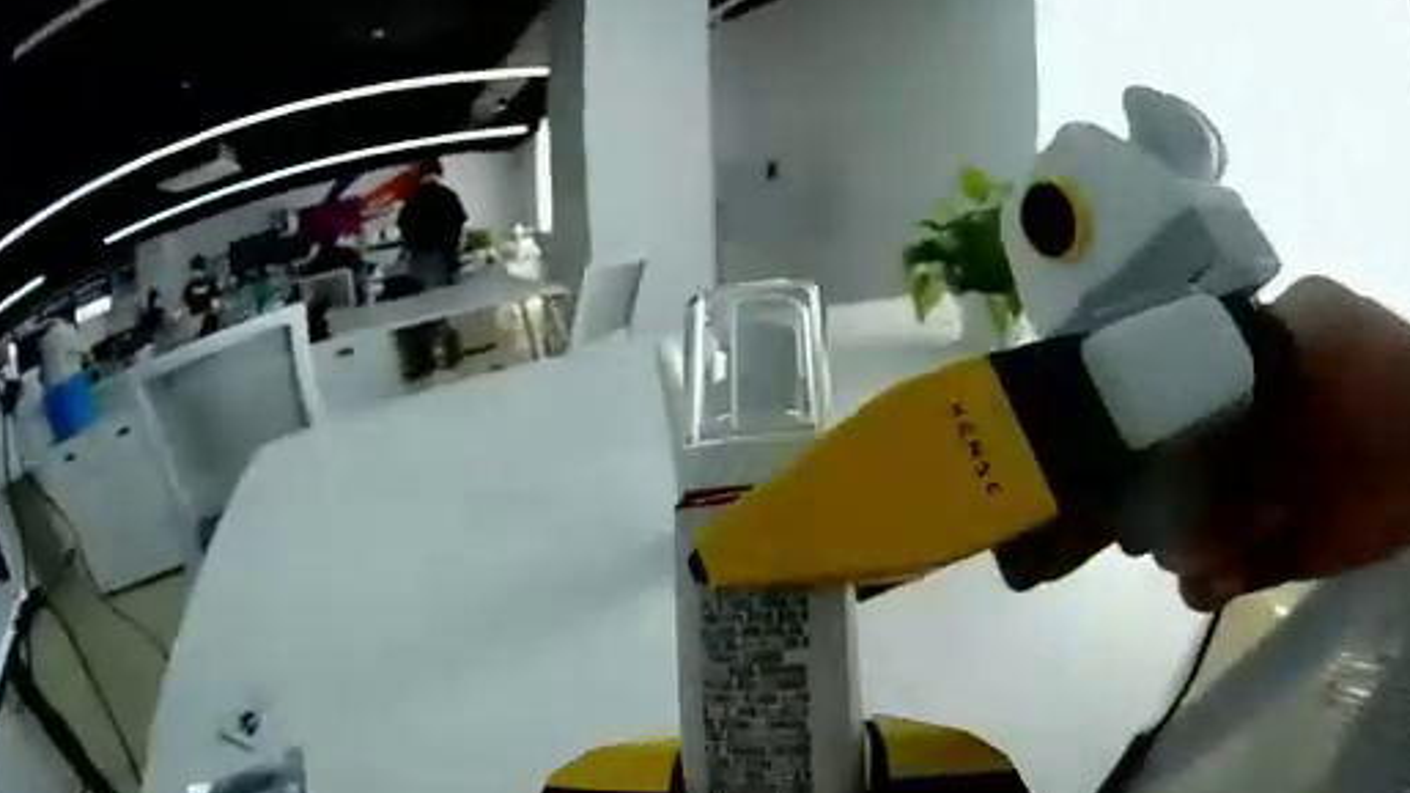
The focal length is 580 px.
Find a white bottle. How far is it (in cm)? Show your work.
Location: (766, 659)
Edges: (677, 625), (850, 619)
Apparent size = sqrt((850 - 677)**2 + (625 - 619)**2) = 173 px
Actual size ~ 2.6 cm
Depth = focal length * actual size / apparent size = 580 * 2.6 / 173 = 8.7 cm
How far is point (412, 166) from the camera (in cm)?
439.6
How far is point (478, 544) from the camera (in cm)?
50.5
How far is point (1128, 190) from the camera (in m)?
0.12
